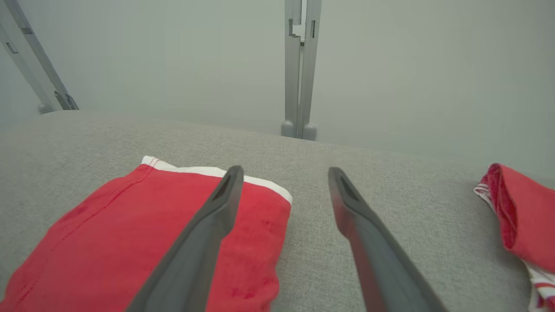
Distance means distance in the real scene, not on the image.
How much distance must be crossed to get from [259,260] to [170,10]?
0.670 m

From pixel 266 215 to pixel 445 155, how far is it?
2.020ft

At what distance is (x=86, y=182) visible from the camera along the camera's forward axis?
259mm

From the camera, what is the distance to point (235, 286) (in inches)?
5.19

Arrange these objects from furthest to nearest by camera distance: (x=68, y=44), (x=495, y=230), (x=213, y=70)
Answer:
(x=68, y=44) → (x=213, y=70) → (x=495, y=230)

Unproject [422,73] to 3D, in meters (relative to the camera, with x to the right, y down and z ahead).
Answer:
(0.329, -0.185, 0.476)

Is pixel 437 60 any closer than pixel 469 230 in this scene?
No

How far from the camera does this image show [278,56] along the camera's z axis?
1.798 feet

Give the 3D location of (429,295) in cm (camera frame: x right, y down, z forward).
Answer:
(3.9, 3.6, 5.3)

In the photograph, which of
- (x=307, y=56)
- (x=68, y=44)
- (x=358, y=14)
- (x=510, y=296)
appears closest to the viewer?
(x=510, y=296)

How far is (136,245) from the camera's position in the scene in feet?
0.468

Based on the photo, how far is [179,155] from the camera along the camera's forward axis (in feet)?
0.991

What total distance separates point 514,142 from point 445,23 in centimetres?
35.2

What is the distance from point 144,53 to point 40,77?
500mm

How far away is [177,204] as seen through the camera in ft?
0.549

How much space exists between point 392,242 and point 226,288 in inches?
4.20

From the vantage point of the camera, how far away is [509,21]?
0.379 meters

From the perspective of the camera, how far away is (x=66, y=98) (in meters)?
0.885

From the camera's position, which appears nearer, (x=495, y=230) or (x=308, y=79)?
(x=495, y=230)

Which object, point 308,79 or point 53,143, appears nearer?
point 53,143

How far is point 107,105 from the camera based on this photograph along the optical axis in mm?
849

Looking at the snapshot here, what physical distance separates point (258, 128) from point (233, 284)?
59.4 cm

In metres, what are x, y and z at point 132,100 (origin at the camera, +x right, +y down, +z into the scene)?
(-0.538, -0.205, 0.791)
